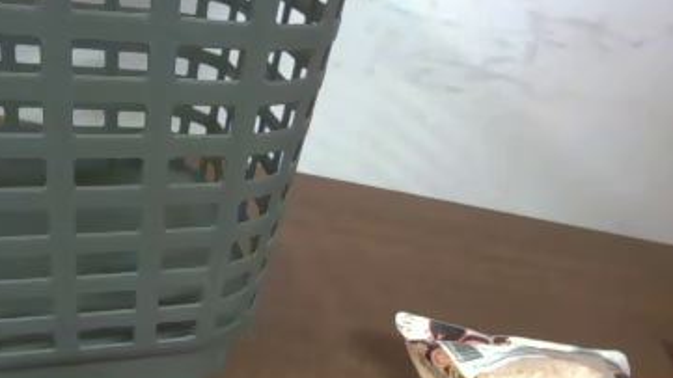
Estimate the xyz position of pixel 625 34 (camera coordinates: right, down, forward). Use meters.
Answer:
(0.252, -0.135, 0.563)

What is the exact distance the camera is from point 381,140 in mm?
615

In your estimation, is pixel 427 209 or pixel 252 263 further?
pixel 427 209

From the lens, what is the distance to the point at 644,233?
25.31 inches

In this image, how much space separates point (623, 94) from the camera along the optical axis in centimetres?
58.4

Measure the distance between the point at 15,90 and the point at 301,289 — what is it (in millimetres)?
277

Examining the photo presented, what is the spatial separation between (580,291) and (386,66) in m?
0.263

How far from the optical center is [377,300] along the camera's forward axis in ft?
1.462

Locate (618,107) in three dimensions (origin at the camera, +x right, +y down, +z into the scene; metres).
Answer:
(0.259, -0.075, 0.590)

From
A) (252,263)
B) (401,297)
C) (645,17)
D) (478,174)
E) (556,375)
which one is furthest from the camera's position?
(478,174)

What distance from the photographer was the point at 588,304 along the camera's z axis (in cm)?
50.2

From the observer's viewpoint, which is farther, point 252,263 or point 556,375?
point 556,375

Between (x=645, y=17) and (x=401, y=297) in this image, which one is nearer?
(x=401, y=297)

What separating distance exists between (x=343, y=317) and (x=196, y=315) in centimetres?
14.6

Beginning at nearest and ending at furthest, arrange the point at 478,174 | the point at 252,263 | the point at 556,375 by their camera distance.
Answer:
1. the point at 252,263
2. the point at 556,375
3. the point at 478,174

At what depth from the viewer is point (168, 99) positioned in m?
0.219

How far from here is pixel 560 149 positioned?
0.611 m

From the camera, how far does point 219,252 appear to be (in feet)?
0.904

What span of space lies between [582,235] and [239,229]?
45.4cm

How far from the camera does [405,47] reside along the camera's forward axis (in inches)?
22.69

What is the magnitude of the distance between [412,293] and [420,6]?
0.262m

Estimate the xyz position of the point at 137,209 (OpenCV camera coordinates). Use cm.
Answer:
(-8.5, 0.9, 24.9)

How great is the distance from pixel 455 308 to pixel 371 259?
0.079 metres
